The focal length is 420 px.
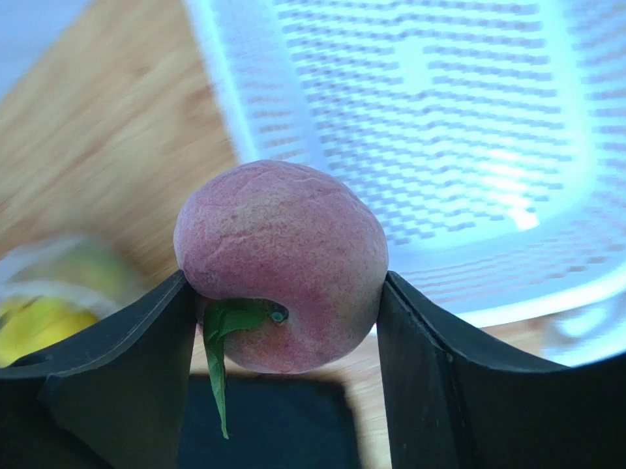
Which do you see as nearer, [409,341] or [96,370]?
[96,370]

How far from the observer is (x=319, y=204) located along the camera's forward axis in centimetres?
12.2

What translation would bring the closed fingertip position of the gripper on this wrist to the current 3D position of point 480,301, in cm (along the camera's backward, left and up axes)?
(-13.1, -12.0, -2.7)

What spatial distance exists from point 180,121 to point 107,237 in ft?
0.529

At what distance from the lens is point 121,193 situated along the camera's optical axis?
435 mm

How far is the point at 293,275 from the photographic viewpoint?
0.118 m

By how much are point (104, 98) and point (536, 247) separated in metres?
0.415

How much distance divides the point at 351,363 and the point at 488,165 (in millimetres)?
213

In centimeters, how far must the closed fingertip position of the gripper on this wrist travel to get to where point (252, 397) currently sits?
31.6

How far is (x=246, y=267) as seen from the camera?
0.386ft

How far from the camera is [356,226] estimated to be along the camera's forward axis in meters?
0.126

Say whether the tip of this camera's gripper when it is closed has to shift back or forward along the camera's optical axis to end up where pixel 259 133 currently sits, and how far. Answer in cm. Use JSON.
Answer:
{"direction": "forward", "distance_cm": 15.2}

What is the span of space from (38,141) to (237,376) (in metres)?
0.343

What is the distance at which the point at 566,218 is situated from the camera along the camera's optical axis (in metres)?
0.311

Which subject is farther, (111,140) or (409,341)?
(111,140)

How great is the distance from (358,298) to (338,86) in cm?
26.0

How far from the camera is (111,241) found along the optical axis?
452 millimetres

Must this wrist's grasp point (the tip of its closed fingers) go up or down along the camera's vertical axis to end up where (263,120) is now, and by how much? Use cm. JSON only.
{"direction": "up", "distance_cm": 10.1}

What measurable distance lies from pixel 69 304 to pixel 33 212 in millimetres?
181

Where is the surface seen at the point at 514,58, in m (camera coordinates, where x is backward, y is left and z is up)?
(-0.307, -0.143, 0.125)

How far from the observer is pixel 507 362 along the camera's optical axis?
0.074m

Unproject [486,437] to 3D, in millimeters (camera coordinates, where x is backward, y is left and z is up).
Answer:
(-65, -26, -31)

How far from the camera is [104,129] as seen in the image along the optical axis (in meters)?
0.424

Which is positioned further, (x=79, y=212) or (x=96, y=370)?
(x=79, y=212)

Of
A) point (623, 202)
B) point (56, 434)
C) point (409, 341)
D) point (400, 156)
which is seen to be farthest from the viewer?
point (400, 156)

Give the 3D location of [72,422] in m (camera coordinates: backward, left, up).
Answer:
(-0.061, 0.037, -0.029)

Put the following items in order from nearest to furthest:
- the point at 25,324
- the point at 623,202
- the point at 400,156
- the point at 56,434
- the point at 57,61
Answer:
the point at 56,434
the point at 623,202
the point at 400,156
the point at 25,324
the point at 57,61
